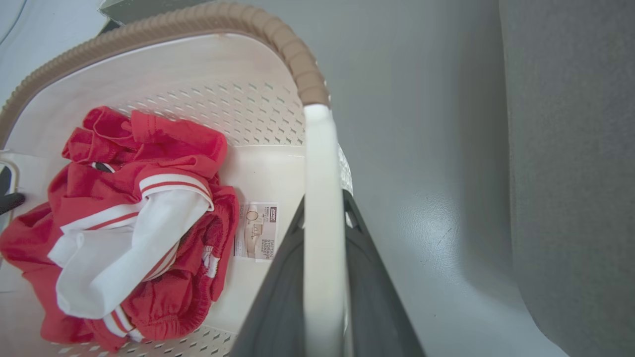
* **more remote of pixel (453,144) and pixel (226,103):** Pixel (453,144)
* **Distance (pixel (457,276), pixel (453,144)):** 7.9 inches
* **estimated depth of pixel (447,198):** 14.6 inches
* **less depth (pixel (485,215) vs pixel (226,116)):** Pixel (226,116)
* **lens-to-pixel (457,276) distance:** 13.7 inches
* **estimated depth of pixel (436,342):** 13.4 inches
* **est. distance pixel (436,342) to pixel (447,198):** 8.3 inches
